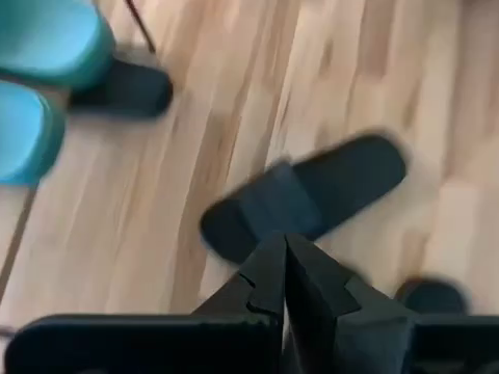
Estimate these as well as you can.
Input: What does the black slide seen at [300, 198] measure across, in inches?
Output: Best guess: 3.6in.
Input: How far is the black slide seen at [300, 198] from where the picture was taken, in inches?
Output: That's 14.2in.
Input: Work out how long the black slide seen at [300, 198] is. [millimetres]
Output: Approximately 243mm.
